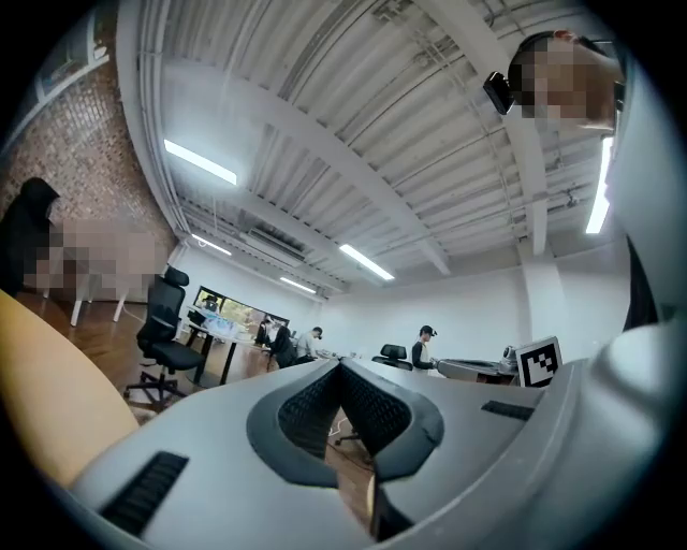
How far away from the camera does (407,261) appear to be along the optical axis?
3290 millimetres

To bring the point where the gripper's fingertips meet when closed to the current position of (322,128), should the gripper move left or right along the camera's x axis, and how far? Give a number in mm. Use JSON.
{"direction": "left", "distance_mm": 214}

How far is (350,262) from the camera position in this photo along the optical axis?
342.2 centimetres

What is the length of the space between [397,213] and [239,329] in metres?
2.412

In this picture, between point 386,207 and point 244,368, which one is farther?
point 244,368

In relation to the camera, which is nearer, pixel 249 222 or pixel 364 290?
pixel 249 222

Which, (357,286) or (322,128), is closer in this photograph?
(322,128)

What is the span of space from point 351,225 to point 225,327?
2.351m

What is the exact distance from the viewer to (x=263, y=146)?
1.586 meters

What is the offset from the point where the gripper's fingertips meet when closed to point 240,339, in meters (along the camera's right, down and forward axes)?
(-1.257, 0.739, 1.611)

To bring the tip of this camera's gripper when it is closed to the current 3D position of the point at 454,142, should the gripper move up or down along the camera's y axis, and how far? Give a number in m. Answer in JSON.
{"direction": "up", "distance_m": 1.317}

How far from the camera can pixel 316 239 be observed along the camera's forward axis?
3.023 meters

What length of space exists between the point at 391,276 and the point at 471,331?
1.593m

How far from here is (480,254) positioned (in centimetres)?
233.3

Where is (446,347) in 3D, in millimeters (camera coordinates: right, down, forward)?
(1702, 1198, 2299)

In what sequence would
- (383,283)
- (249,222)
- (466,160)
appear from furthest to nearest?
1. (383,283)
2. (249,222)
3. (466,160)

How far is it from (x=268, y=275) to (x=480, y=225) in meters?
5.103

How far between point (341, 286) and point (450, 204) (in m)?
3.921

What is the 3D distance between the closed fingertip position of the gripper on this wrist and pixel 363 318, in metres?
4.162

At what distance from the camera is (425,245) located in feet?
7.218

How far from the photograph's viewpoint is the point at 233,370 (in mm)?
2270

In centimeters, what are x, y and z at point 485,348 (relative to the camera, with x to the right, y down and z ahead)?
(209.0, 107.7, 180.8)

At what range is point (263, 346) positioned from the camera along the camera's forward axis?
4.795 m

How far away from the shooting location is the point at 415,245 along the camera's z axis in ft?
9.003

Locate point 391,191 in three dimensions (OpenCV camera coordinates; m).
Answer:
(0.584, -1.017, 1.804)

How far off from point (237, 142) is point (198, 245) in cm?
384.4

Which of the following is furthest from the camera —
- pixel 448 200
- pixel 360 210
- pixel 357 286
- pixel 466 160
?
pixel 357 286
